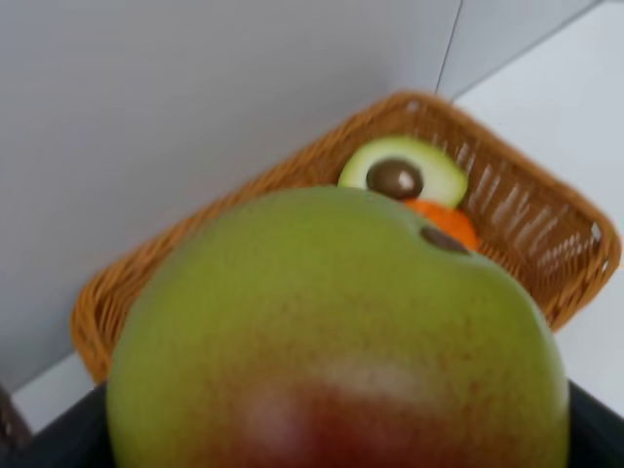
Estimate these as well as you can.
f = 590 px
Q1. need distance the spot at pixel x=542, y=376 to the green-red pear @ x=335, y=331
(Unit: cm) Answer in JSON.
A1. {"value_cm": 3}

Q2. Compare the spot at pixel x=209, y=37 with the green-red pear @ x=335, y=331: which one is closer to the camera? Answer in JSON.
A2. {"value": "green-red pear @ x=335, y=331"}

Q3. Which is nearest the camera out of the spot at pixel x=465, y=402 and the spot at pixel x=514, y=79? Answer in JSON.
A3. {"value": "spot at pixel x=465, y=402"}

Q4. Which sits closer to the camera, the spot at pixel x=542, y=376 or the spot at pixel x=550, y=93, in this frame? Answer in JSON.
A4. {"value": "spot at pixel x=542, y=376"}

